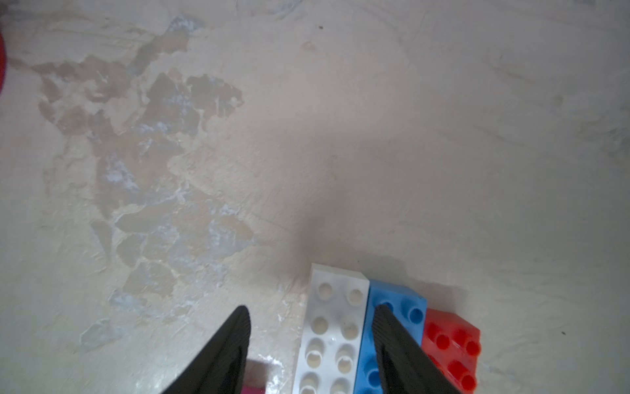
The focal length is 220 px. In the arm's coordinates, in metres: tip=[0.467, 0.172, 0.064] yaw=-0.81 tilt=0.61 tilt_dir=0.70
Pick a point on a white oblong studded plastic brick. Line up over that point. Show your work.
White oblong studded plastic brick: at (340, 288)
Going straight down, the gripper lands at: (310, 302)
Error right in the picture ≈ 0.016 m
Error up in the picture ≈ 0.007 m
Picture right, in the arm's axes = (cos(yaw), sin(yaw)) = (cos(-0.81), sin(-0.81)) = (0.689, -0.724)
Picture up, in the arm's axes = (-sin(yaw), cos(yaw)) = (0.724, 0.689)
Move = error right × picture right + error up × picture up = 0.016 × (0.689, -0.724) + 0.007 × (0.724, 0.689) = (0.016, -0.007) m
New position = tip + move = (0.467, 0.172) + (0.016, -0.007) = (0.483, 0.165) m
Distance to move = √(0.016² + (-0.007)²) = 0.017 m
Lined up before the move (within 0.02 m)? 0.017 < 0.02, so yes
